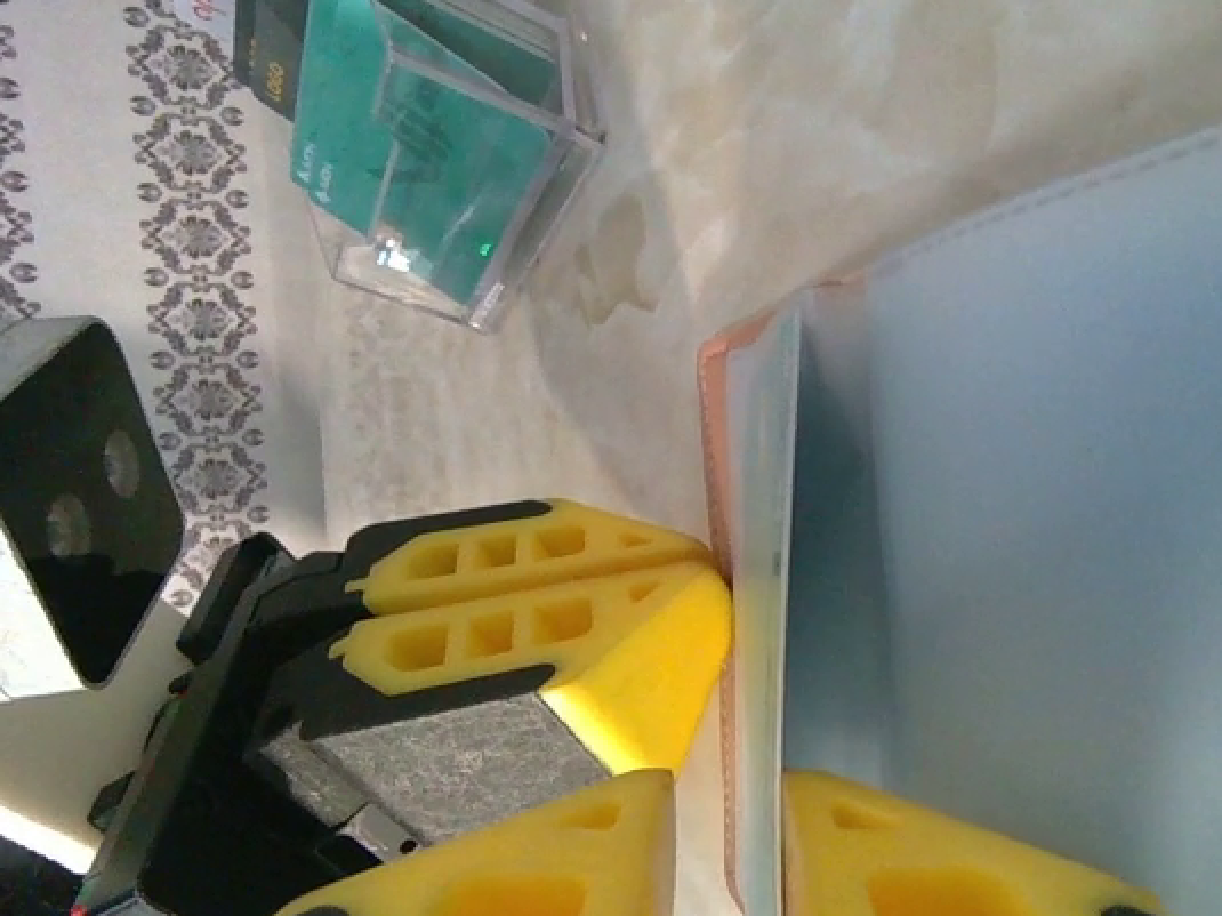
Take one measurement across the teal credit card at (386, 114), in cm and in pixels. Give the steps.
Actual size ≈ 6.1 cm
Endpoints: (301, 68), (525, 191)
Size in pixels = sqrt((525 - 301)^2 + (191 - 68)^2) = 256 px
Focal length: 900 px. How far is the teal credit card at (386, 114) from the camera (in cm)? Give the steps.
Depth = focal length * actual size / size in pixels = 900 * 6.1 / 256 = 21.4 cm
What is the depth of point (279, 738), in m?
0.133
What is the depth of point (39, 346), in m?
0.125
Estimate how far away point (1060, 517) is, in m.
0.101
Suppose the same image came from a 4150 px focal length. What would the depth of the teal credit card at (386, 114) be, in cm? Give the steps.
Depth = focal length * actual size / size in pixels = 4150 * 6.1 / 256 = 98.9 cm
